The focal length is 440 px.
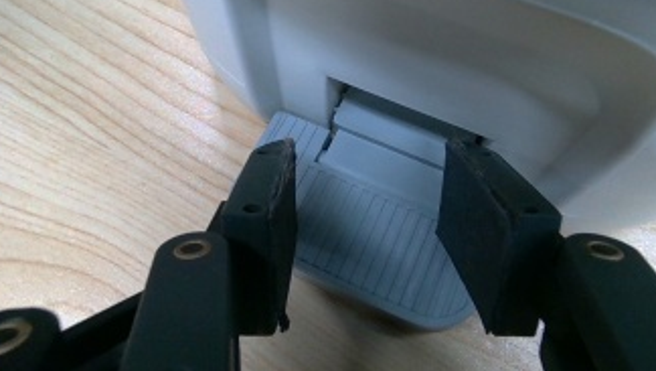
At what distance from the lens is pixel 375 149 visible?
121mm

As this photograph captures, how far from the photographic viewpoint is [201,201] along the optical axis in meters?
0.126

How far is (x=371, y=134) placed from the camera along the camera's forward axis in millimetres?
121

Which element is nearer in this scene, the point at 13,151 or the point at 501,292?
the point at 501,292

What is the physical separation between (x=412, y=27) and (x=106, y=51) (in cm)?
11.7

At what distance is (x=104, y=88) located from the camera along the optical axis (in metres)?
0.142

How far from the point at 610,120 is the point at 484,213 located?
0.082ft

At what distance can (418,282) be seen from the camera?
10.7 centimetres

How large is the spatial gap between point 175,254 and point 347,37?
0.052 meters

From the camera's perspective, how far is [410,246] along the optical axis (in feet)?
0.348

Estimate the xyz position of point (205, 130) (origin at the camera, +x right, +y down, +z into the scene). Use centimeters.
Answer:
(-3.8, -1.7, 13.5)

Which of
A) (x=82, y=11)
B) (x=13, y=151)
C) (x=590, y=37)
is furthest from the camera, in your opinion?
(x=82, y=11)

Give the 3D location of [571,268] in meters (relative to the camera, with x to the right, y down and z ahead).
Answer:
(0.035, 0.012, 0.064)

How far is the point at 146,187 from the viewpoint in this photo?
127 mm

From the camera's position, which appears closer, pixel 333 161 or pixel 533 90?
pixel 533 90

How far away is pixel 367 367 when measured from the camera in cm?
10.9

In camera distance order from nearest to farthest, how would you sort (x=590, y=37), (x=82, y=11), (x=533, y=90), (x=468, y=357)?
(x=590, y=37) → (x=533, y=90) → (x=468, y=357) → (x=82, y=11)

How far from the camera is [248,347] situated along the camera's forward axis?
0.110 metres

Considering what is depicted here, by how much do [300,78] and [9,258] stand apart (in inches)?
3.61

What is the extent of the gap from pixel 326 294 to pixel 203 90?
7.6 cm

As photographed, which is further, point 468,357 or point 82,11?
point 82,11

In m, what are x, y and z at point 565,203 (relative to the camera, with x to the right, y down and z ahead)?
(0.051, 0.004, 0.094)

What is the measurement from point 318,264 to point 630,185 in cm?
6.9
